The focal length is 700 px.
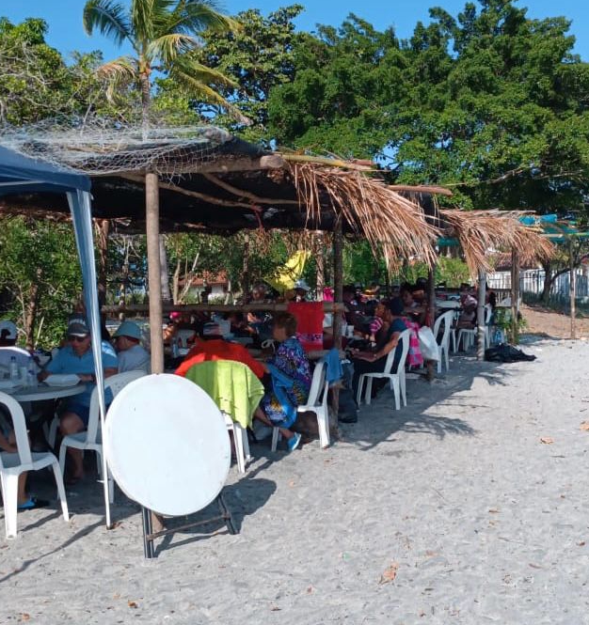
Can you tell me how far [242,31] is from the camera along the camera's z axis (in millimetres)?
12000

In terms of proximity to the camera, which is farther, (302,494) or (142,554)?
(302,494)

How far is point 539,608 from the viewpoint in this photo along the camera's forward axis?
3.23 meters

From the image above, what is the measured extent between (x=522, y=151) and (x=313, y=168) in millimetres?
13076

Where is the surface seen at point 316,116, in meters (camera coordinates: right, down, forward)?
(0.63, -5.57, 19.68)

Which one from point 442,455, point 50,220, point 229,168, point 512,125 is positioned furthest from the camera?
point 512,125

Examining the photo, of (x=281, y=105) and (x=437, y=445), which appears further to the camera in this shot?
(x=281, y=105)

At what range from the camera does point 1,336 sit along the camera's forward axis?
645cm

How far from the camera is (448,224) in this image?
9.25 metres

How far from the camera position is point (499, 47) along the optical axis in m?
19.6

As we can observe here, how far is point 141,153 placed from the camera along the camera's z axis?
4366 mm

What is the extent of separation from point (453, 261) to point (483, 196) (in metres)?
3.69

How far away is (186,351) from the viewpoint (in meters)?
7.81

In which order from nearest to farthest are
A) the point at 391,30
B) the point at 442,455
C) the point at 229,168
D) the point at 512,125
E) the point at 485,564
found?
the point at 485,564, the point at 229,168, the point at 442,455, the point at 512,125, the point at 391,30

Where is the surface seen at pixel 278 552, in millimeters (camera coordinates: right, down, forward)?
(-88, 1363, 3969)

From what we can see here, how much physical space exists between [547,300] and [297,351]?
2529 centimetres

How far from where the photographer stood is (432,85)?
19.2 m

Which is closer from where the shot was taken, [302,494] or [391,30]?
[302,494]

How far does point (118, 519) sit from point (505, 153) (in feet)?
49.0

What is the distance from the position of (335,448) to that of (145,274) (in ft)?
22.1

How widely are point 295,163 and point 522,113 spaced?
13588mm

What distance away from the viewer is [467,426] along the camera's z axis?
23.5 ft

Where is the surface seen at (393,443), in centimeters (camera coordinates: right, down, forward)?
(92, 121, 646)
